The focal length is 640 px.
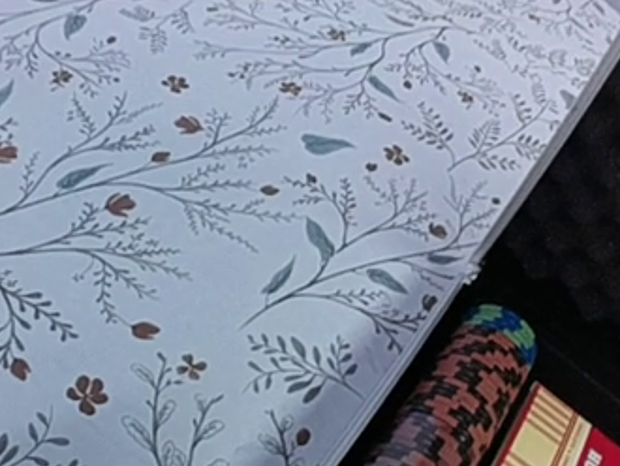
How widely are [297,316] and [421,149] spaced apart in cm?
16.2

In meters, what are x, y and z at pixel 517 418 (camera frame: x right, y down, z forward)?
(0.092, 0.078, 0.261)

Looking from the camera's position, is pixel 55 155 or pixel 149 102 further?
pixel 149 102

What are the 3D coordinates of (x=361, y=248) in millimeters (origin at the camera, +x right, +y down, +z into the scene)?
(27, 8, 334)

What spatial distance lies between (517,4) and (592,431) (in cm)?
48.7

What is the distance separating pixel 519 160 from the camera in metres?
0.429

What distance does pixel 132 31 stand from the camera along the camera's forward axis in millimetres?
413

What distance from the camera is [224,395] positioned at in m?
0.259

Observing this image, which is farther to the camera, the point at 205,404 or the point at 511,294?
the point at 511,294

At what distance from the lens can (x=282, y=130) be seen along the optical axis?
0.379 m

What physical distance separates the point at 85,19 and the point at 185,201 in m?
0.182

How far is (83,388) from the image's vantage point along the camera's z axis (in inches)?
9.59

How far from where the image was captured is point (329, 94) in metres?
0.416

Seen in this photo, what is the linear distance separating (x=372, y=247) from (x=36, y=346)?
0.577ft

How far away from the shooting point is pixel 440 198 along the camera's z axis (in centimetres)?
37.8

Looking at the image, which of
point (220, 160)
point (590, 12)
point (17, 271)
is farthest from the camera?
point (590, 12)

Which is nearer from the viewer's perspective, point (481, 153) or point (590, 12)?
point (481, 153)

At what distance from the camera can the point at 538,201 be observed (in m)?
0.251

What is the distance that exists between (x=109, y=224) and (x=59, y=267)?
0.036 meters

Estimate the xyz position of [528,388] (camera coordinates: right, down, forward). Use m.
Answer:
(0.101, 0.068, 0.276)

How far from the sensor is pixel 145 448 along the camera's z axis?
234 millimetres

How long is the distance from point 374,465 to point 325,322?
0.091 meters

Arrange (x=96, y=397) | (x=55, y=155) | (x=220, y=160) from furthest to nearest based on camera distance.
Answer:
(x=220, y=160) > (x=55, y=155) > (x=96, y=397)
